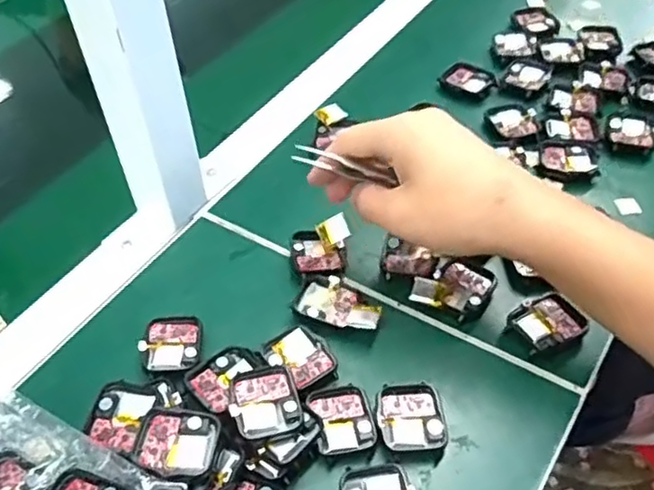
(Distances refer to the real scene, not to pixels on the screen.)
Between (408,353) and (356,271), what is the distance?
0.073m

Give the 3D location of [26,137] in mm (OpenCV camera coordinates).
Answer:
(-405, -140, 839)

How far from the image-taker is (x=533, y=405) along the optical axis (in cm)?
36.7

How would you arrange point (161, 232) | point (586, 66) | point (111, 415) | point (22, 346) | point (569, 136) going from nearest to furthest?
point (111, 415) < point (22, 346) < point (161, 232) < point (569, 136) < point (586, 66)

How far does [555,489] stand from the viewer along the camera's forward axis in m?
1.062

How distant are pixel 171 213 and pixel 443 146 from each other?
204 mm

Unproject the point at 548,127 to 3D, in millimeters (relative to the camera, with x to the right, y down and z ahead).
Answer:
(181, -92, 540)

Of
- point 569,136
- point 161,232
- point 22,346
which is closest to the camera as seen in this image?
point 22,346

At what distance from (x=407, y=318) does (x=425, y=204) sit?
0.090 metres

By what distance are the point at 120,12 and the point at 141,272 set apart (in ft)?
0.565

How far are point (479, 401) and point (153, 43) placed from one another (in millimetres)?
290

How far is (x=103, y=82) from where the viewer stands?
15.52 inches

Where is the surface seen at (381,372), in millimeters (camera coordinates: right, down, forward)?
(34, 81, 379)

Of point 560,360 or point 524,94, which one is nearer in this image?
point 560,360

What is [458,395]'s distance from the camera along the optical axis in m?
0.371

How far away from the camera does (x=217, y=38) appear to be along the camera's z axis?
190.6 cm

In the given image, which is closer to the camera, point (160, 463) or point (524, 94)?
point (160, 463)

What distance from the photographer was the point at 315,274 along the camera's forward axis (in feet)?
1.387

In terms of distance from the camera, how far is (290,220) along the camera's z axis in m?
0.465

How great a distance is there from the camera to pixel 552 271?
347 mm

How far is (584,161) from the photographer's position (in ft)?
1.673

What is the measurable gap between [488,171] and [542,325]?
4.53 inches
